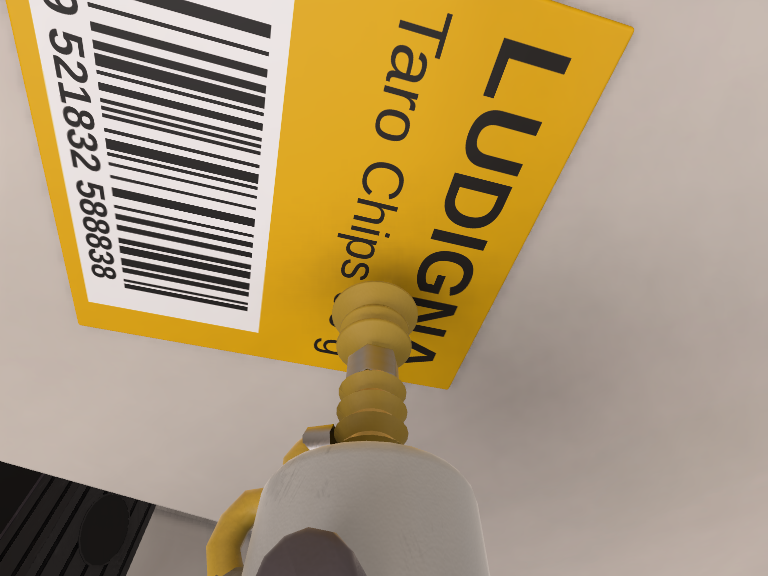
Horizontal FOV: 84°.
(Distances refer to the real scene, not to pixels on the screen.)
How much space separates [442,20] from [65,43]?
0.289ft

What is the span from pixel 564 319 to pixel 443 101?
8.9 cm

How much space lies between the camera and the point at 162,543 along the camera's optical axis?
1656mm

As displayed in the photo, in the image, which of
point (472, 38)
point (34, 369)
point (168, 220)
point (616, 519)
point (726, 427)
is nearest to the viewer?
point (472, 38)

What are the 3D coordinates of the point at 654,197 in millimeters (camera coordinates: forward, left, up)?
(125, -79, 26)

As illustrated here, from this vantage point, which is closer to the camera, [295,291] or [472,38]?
[472,38]

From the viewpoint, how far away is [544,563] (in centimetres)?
27.5

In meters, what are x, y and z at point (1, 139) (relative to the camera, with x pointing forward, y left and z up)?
(0.116, 0.104, 0.040)

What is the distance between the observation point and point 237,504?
0.270ft

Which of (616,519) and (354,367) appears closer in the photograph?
(354,367)

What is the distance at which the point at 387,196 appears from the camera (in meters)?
0.123

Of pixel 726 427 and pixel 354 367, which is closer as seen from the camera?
pixel 354 367

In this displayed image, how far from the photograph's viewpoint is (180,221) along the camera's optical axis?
0.419 ft

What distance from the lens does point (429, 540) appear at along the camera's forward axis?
0.059 m

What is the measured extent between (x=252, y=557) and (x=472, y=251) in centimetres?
9.9

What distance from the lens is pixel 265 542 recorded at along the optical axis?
0.062 metres

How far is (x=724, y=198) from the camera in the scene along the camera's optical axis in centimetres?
12.5

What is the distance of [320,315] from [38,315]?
101 mm

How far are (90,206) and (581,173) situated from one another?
142 millimetres

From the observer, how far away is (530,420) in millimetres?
187

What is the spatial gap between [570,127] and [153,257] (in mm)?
128

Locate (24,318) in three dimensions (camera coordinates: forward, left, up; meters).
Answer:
(0.154, 0.129, -0.011)

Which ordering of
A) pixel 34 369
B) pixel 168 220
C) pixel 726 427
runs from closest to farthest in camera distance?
pixel 168 220
pixel 34 369
pixel 726 427
